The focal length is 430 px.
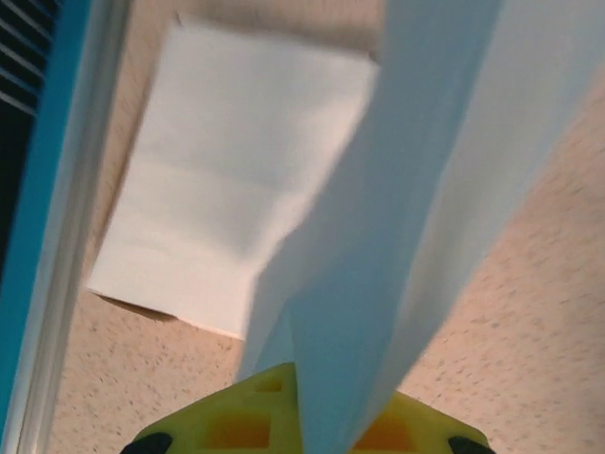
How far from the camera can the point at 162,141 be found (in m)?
0.30

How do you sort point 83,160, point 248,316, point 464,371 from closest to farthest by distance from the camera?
point 248,316 < point 464,371 < point 83,160

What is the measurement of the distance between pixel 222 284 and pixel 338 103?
14.0 cm

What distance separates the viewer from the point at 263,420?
0.07m

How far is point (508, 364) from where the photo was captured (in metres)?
0.30

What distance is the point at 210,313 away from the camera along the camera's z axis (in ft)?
0.92

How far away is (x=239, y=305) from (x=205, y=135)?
11.6 centimetres

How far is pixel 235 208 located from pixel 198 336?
0.12 m

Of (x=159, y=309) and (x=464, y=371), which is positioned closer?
(x=159, y=309)

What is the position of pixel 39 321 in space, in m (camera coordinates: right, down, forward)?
(-0.220, 0.079, 0.357)

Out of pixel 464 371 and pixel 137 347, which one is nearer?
pixel 464 371

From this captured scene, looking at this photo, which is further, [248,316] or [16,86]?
[16,86]

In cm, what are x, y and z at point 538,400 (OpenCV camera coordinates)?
(16.5, 12.1, 29.8)

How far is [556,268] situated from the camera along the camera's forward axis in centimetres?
31.0

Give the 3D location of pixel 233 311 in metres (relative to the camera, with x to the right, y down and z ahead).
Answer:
(-0.044, 0.054, 0.277)

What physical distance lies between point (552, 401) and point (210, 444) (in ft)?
1.02

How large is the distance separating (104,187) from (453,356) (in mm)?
313

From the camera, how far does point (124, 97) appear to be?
379mm

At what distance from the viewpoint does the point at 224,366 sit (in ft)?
1.08

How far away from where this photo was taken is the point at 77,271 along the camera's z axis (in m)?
0.36

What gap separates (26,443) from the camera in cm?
33.9

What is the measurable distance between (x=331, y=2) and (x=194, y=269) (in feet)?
0.82

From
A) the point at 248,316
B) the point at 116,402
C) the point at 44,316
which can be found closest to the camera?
the point at 248,316
